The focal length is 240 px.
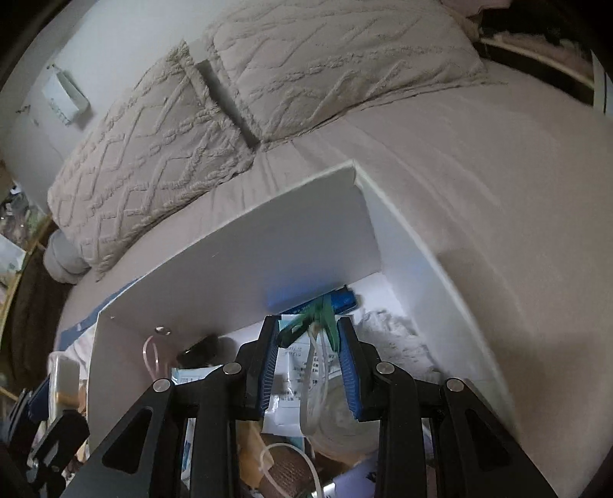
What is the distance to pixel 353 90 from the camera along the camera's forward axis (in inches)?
15.67

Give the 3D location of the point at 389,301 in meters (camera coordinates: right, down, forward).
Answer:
(0.066, 0.031, 0.183)

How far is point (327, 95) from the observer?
399 mm

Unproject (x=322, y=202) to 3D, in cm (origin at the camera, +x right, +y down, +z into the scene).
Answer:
(0.8, -3.6, 13.5)

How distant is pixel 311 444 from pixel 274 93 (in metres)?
0.530

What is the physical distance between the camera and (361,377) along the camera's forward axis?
0.075 m

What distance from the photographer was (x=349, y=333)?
0.334 ft

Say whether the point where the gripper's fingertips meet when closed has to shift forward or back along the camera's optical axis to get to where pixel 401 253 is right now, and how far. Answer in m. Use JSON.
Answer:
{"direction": "back", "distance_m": 0.021}

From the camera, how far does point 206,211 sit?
1.432 feet

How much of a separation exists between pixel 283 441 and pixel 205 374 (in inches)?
3.06

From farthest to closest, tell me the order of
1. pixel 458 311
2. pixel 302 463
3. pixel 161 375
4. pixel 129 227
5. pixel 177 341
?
pixel 129 227
pixel 177 341
pixel 161 375
pixel 302 463
pixel 458 311

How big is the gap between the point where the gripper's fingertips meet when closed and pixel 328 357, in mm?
24

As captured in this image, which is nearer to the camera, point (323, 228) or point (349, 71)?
point (323, 228)

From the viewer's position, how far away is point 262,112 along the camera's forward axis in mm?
408

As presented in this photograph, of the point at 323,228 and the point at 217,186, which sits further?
the point at 217,186

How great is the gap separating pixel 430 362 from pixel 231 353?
0.177 metres

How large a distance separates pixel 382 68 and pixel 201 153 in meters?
0.448

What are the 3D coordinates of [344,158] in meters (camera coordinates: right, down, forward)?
(0.056, -0.164, 0.342)

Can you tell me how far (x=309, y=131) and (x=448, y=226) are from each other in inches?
14.55

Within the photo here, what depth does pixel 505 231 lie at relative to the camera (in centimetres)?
17.6

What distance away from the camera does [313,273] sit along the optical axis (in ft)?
0.599

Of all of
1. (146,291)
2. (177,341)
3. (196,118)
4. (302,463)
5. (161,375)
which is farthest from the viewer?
(196,118)

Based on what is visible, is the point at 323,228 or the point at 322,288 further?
the point at 322,288

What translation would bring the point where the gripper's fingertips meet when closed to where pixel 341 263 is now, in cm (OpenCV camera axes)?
(2.4, -3.7, 5.0)

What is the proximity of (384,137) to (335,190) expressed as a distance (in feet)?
0.942

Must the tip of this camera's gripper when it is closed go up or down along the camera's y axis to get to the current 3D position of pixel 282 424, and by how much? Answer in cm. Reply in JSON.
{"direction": "down", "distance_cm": 7.3}

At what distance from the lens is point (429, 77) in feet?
1.196
